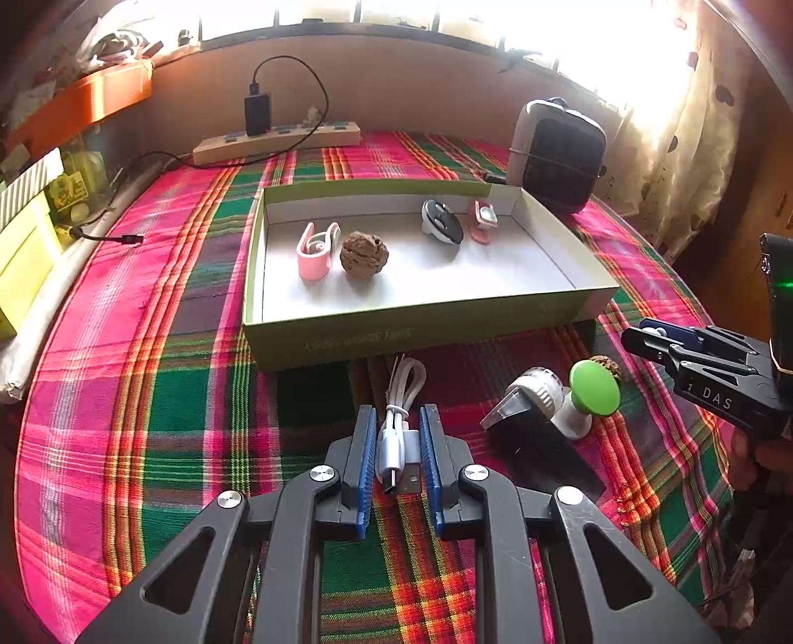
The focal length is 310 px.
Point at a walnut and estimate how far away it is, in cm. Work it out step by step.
Position in the image: (363, 254)
Edges: (340, 251), (386, 262)
Apparent span = √((386 - 340)² + (262 - 251)²) = 47 px
True span ≈ 3.0 cm
Depth = focal length × true span / apparent span = 310 × 3.0 / 47 = 19.8 cm
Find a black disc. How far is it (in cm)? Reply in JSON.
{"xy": [443, 222], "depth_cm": 22.3}
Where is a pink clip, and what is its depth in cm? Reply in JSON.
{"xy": [317, 250], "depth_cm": 19.4}
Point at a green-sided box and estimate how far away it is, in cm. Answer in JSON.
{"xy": [346, 337], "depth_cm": 14.2}
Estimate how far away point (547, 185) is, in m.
0.30
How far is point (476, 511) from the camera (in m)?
0.07
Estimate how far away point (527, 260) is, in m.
0.24
